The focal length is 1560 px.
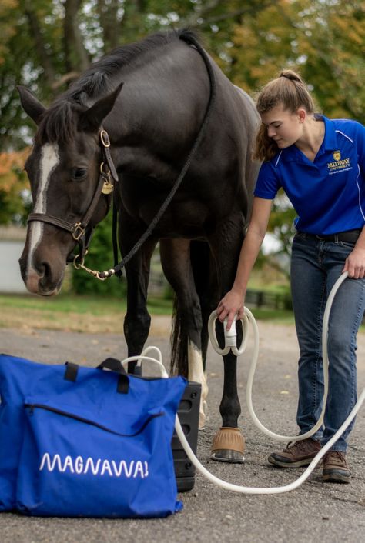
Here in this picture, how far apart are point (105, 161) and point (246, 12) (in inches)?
1244

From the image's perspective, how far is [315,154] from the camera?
7.66 m

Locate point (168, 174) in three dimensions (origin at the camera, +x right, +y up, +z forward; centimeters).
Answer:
(-8, 52, 833)

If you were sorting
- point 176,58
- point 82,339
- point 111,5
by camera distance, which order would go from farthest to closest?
point 111,5 → point 82,339 → point 176,58

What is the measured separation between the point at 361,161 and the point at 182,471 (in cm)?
187

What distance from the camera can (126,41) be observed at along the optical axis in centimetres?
3447

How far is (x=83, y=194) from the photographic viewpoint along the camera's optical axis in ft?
22.9

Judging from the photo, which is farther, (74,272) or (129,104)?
(74,272)

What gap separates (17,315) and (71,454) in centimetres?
2018

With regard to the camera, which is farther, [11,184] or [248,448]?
[11,184]

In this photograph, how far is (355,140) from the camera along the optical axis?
7574mm

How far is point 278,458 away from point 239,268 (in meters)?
1.01

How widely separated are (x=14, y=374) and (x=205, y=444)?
10.3 ft

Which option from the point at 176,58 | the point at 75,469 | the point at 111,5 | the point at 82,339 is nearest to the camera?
the point at 75,469

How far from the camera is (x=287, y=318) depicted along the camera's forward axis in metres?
34.9

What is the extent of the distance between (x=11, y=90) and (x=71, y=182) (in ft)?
149

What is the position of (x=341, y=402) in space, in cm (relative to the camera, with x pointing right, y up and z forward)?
(76, -63, 748)

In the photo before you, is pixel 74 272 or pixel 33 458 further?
pixel 74 272

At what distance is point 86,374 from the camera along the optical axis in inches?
239

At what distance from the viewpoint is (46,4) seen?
1474 inches

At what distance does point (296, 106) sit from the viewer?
7.45 meters

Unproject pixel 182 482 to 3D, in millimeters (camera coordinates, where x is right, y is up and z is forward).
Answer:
(-2, -899, 6637)

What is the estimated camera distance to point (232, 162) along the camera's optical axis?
8.59 m
